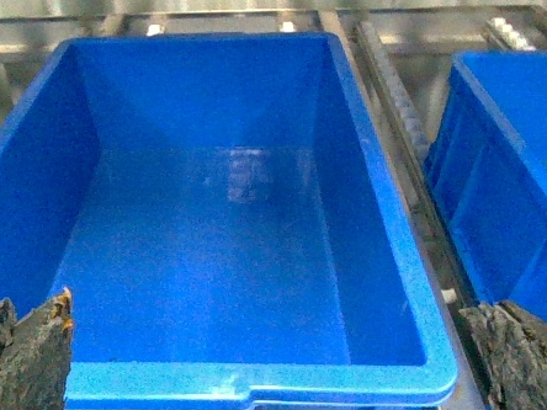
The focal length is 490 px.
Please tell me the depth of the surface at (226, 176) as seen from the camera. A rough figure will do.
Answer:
It's about 698mm away.
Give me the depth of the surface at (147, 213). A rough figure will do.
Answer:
About 629mm.
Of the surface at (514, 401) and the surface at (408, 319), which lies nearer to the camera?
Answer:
Going with the surface at (514, 401).
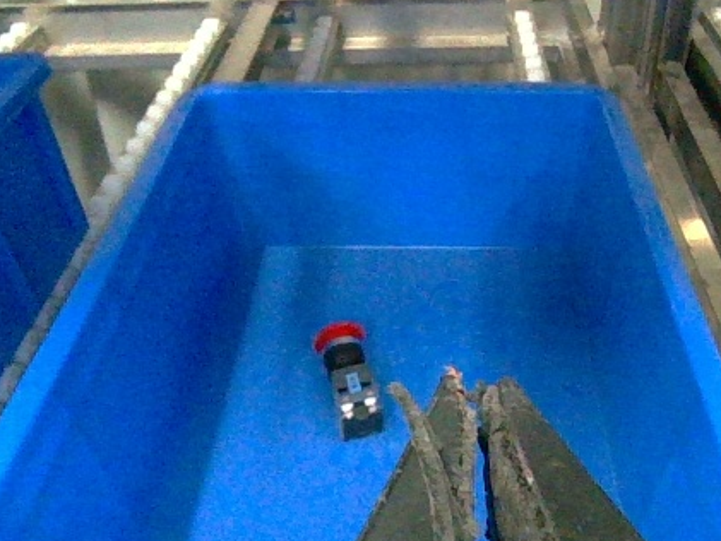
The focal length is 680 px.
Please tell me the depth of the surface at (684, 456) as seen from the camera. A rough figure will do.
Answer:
It's about 331mm away.
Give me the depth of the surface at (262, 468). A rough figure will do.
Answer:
About 488mm.
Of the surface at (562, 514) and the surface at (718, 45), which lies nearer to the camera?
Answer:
Going with the surface at (562, 514).
